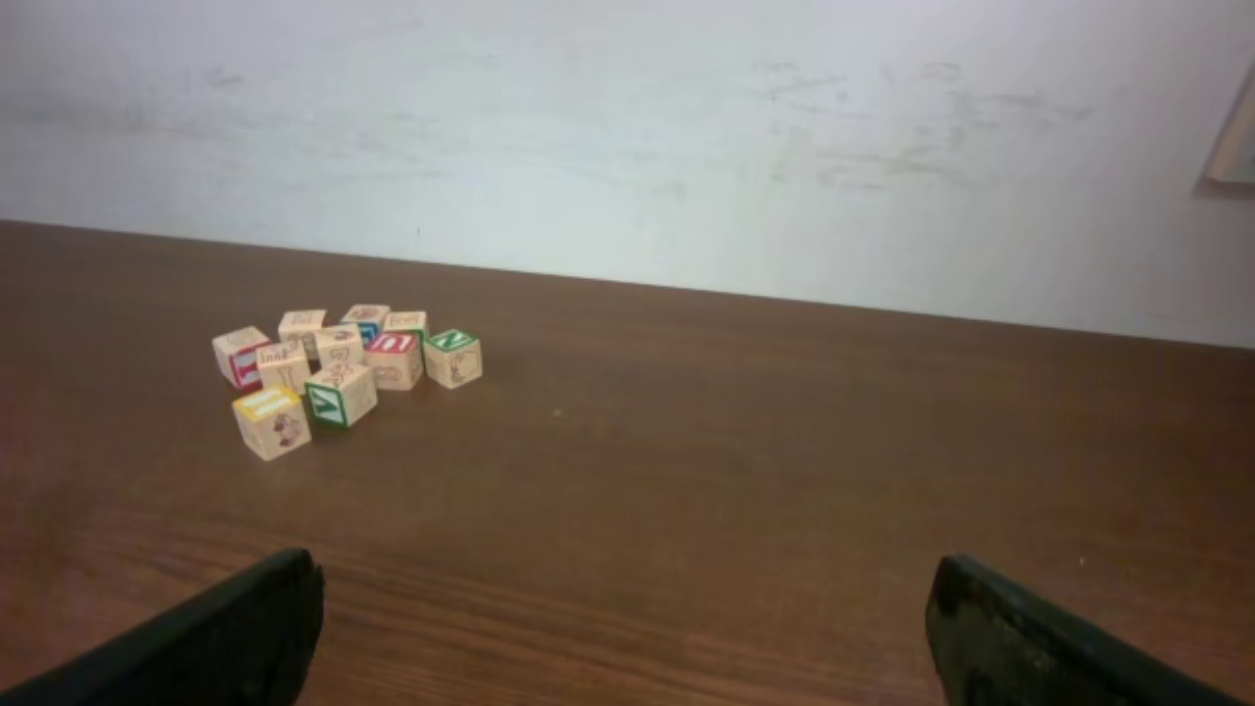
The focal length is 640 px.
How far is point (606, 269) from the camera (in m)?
0.643
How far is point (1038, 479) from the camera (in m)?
0.389
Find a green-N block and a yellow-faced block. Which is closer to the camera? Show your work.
Green-N block: pixel (451, 353), depth: about 45.2 cm
Yellow-faced block: pixel (271, 420), depth: about 38.0 cm
Depths: 38.0 < 45.2
Closer to the camera: yellow-faced block
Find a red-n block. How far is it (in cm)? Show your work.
Position in the image: (395, 357)
Opposite edges: (394, 332), (394, 391)
Size in pixels = 391 - 332 = 59 px
Actual size: about 4.2 cm
Distance = focal length * actual size / size in pixels = 640 * 4.2 / 59 = 45.6 cm
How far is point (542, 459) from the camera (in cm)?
39.4
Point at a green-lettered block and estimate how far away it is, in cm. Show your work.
Position in the image: (338, 399)
Opposite edges: (337, 366), (347, 426)
Size in pixels = sqrt((347 - 337)^2 + (426 - 366)^2) = 61 px
Actual size: about 4.0 cm
Distance = focal length * actual size / size in pixels = 640 * 4.0 / 61 = 42.0 cm
